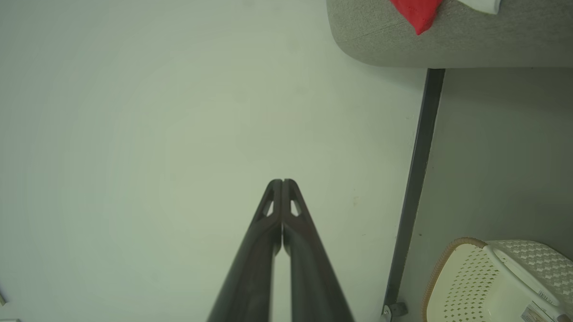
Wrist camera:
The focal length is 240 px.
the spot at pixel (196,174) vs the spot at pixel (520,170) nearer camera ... The spot at pixel (520,170)
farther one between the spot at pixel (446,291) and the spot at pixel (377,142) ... The spot at pixel (377,142)
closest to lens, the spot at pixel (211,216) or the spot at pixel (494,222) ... The spot at pixel (494,222)
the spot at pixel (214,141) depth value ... 582mm
